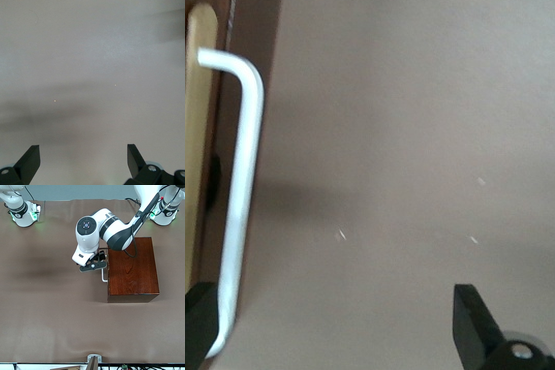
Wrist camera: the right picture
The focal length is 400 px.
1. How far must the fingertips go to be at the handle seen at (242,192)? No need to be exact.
8 cm
